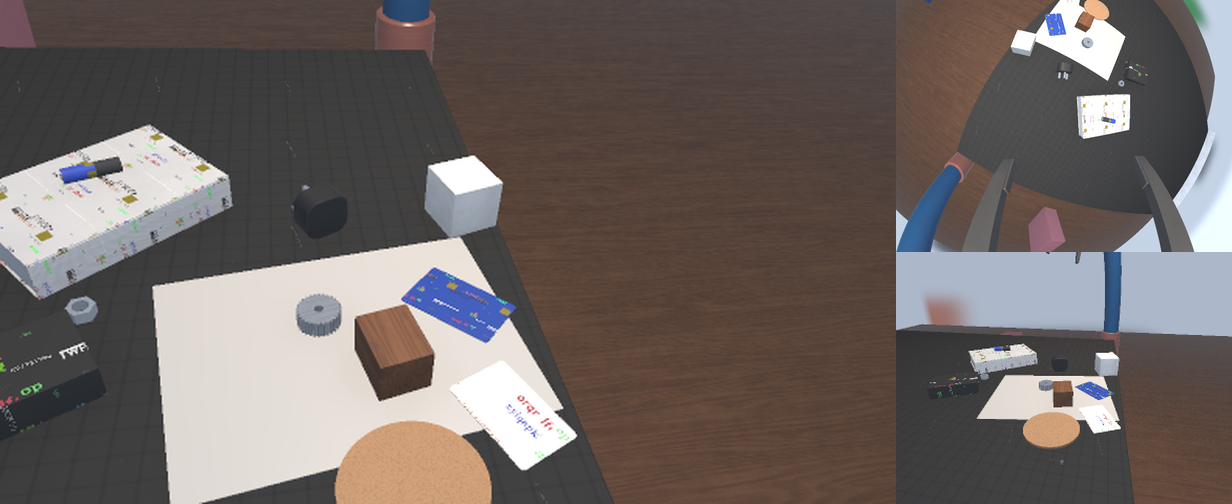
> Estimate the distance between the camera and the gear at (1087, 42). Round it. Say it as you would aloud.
Thirty-five centimetres.
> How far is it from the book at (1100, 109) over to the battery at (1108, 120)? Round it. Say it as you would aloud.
Four centimetres.
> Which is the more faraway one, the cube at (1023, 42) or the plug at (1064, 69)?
The plug.
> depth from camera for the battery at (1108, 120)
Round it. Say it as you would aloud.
Thirty-nine centimetres.
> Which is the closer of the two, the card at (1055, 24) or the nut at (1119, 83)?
The card.
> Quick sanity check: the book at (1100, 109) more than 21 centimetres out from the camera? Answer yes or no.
Yes.
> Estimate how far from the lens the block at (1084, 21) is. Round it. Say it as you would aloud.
Thirty-one centimetres.
